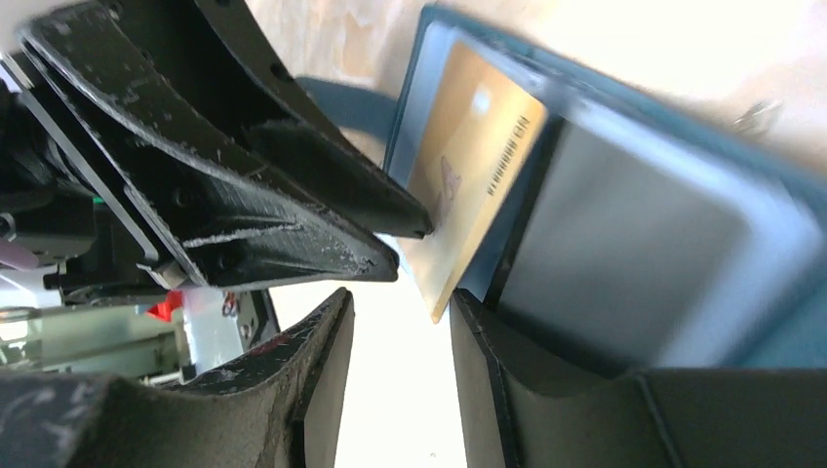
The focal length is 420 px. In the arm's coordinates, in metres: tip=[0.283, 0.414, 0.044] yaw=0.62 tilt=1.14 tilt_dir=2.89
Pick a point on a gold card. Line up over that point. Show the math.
Gold card: at (487, 119)
Spot straight below the gripper: (437, 289)
Offset right in the picture ~ 0.027 m
Offset up in the picture ~ 0.058 m
Picture right, in the arm's axes = (cos(yaw), sin(yaw)) = (cos(0.62), sin(0.62)) = (0.814, 0.581)
Picture up, in the arm's axes = (-sin(yaw), cos(yaw)) = (-0.581, 0.814)
Move = offset right * picture right + offset up * picture up = 0.027 * (0.814, 0.581) + 0.058 * (-0.581, 0.814) = (-0.012, 0.063) m
Target = tip + move = (0.283, 0.414) + (-0.012, 0.063) = (0.271, 0.477) m
Distance to move = sqrt((-0.012)**2 + 0.063**2) = 0.064 m
Lined up before moving (within 0.02 m)? 0.064 >= 0.02, so no
